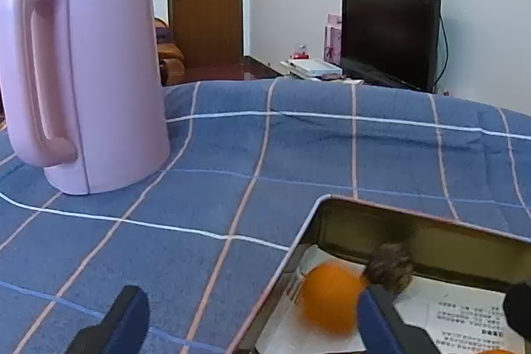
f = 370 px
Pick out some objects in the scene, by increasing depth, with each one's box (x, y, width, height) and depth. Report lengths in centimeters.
- orange fruit: [300, 262, 64, 73], 18.1 cm
- brown mushroom: [364, 243, 50, 54], 19.4 cm
- brown leather sofa: [154, 18, 32, 68], 301.4 cm

